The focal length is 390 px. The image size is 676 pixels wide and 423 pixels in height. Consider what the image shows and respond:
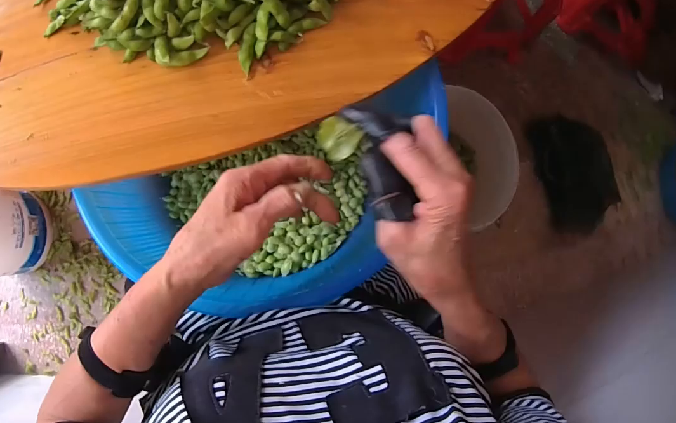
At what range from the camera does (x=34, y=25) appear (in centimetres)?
28.4

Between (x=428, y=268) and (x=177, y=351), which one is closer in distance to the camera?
(x=428, y=268)

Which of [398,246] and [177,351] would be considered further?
[177,351]

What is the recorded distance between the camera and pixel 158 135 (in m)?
0.300

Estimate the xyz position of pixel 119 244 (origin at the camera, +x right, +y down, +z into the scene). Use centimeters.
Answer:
(-22.4, 3.6, 35.7)

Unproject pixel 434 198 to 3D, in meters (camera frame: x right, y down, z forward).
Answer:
(0.061, -0.008, 0.242)

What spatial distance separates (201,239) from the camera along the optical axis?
25.1 cm

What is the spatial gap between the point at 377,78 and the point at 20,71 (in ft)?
1.158

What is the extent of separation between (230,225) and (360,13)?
23.2 centimetres

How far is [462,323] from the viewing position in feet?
0.921

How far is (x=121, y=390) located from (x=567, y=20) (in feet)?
5.343

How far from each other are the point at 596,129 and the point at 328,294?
1.305m

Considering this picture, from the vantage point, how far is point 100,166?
0.955 feet

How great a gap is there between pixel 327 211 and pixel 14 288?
1130mm

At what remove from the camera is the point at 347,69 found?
32.3 centimetres

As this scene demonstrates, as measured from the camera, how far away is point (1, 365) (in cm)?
80.6

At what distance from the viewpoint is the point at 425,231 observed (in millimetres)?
247

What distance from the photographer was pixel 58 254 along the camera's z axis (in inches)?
36.05

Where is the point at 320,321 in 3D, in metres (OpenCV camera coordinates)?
(-0.013, 0.091, 0.316)

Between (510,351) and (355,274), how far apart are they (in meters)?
0.168
